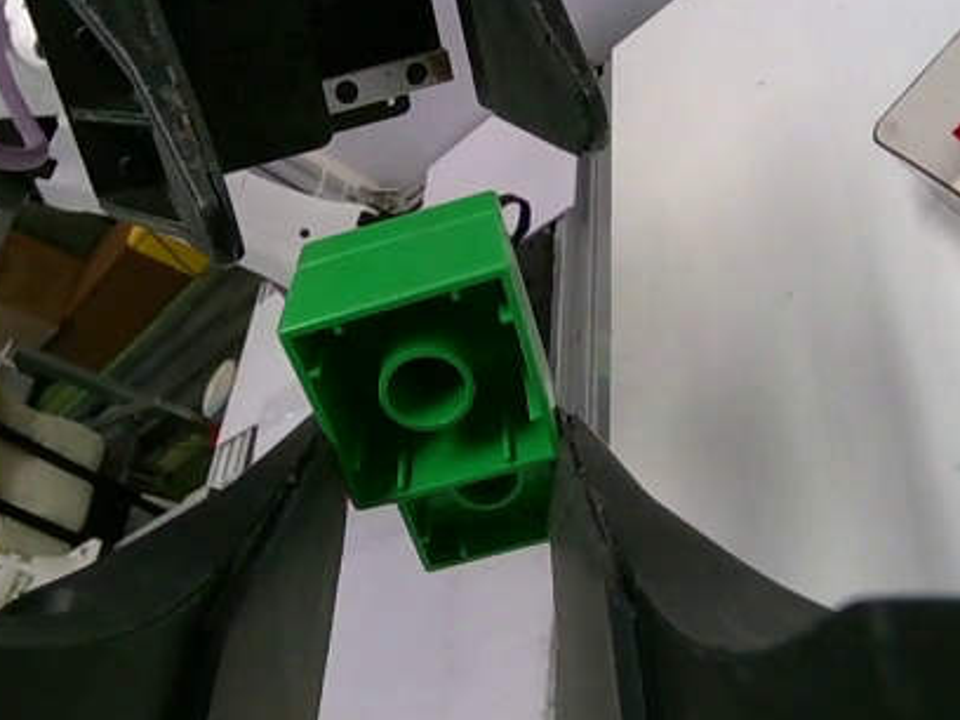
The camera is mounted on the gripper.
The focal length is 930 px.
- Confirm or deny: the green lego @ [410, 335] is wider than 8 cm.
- no
